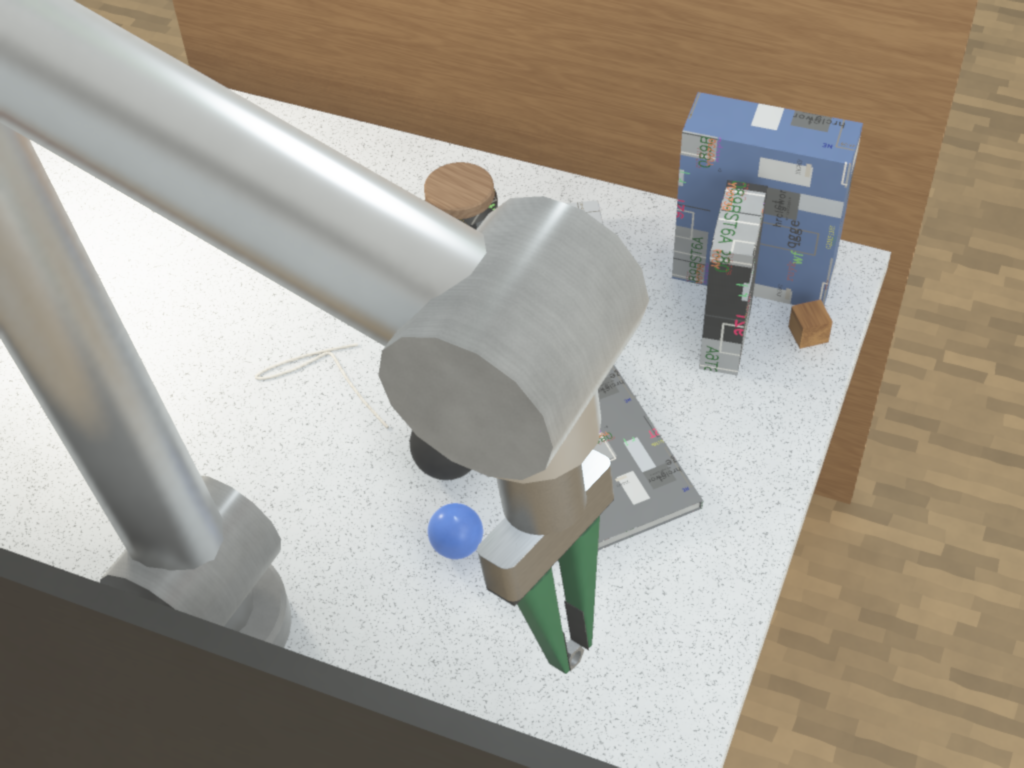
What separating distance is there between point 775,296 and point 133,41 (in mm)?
843

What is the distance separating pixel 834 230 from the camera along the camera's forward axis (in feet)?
4.482

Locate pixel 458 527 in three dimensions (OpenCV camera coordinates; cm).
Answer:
(-4.5, 12.2, 125.1)

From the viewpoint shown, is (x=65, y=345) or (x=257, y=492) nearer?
(x=65, y=345)

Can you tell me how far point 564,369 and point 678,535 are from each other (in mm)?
621

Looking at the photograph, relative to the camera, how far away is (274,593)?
48.35 inches

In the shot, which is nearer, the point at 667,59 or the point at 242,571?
the point at 242,571

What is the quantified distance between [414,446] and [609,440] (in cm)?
18.0

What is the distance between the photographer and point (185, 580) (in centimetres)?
111.5

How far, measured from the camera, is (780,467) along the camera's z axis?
1335mm

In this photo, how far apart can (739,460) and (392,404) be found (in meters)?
0.654

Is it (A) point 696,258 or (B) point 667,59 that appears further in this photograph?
(B) point 667,59

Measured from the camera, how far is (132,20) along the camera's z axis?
3.165 meters

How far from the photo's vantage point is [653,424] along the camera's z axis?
135.6 cm

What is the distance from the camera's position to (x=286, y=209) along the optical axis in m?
0.720

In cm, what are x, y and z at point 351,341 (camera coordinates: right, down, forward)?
(-15.8, -4.2, 144.8)

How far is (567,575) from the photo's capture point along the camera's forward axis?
90.4cm

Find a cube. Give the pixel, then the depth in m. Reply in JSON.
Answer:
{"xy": [810, 324], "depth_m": 1.402}
